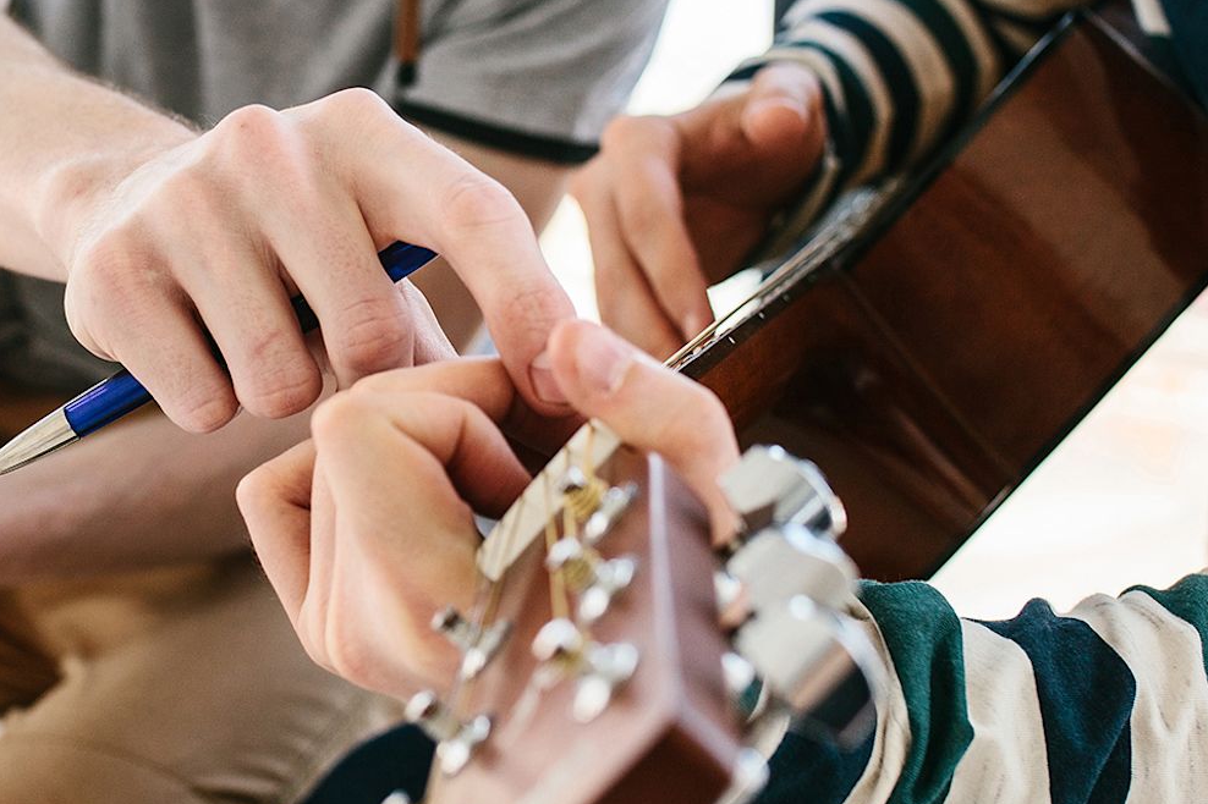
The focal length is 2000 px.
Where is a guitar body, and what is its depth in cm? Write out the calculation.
Pixel: (986, 298)
Endpoints: (816, 463), (1191, 108)
Span in the image = sqrt((1191 - 816)^2 + (463 - 108)^2) = 516 px
True span: about 19.4 cm
Distance = focal length * true span / span in the image = 2000 * 19.4 / 516 = 75.2 cm
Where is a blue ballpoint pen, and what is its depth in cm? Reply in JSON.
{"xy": [132, 394], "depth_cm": 52.4}
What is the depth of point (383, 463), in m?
0.45
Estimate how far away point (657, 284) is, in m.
0.79
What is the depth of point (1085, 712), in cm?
53.3
